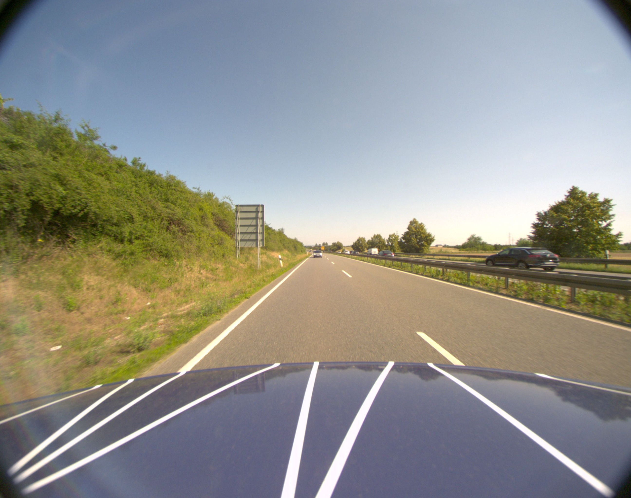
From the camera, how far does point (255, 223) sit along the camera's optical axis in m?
18.9

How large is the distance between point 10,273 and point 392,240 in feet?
217

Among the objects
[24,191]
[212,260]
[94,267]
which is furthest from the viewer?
[212,260]

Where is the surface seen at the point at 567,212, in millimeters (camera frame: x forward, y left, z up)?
(18478, -20935, 3287)

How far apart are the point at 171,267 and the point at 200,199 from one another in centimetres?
878

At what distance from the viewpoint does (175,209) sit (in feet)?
37.6

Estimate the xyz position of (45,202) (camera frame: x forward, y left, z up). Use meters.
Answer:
(5.42, 6.64, 1.20)

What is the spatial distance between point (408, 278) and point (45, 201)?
13.6m

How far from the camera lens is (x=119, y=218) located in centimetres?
824

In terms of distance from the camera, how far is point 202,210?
15617 millimetres

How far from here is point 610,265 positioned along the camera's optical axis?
13.2m

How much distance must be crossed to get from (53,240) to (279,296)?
677 centimetres

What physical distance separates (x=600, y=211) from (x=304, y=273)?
24433 mm

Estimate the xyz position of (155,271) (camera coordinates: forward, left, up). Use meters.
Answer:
(8.93, 6.49, -0.79)

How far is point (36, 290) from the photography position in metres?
5.02

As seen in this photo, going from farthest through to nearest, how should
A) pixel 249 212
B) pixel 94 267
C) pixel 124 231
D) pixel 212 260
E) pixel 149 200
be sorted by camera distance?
pixel 249 212, pixel 212 260, pixel 149 200, pixel 124 231, pixel 94 267

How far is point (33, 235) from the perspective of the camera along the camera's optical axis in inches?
245

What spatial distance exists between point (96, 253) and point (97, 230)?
52.8 inches

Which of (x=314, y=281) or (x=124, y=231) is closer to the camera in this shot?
(x=124, y=231)

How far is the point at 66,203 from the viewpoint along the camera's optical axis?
5.92 metres

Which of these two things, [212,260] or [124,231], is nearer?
[124,231]

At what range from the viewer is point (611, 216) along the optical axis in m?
17.4

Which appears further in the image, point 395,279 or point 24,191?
point 395,279
